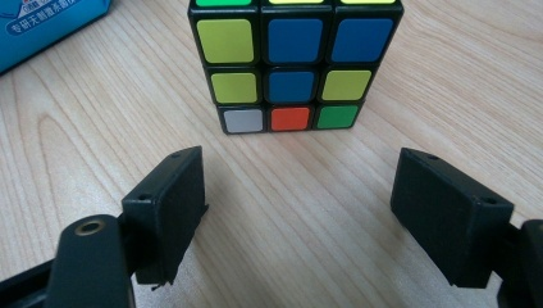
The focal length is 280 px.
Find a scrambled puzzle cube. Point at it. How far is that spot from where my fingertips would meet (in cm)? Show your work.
Where the fingertips would meet: at (292, 175), depth ~ 11.2 cm
Scrambled puzzle cube: at (291, 51), depth ~ 8.0 cm
Ahead = object depth - fingertip depth = 8.0 - 11.2 = -3.2 cm
Right of the fingertips ~ -0.3 cm
Down from the fingertips ~ -3.8 cm
Straight-line distance = sqrt(ahead**2 + right**2 + down**2) = sqrt((-3.2)**2 + (-0.3)**2 + (-3.8)**2) = 5.0 cm
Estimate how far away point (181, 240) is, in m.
0.07
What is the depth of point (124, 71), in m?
0.14
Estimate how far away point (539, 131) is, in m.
0.12
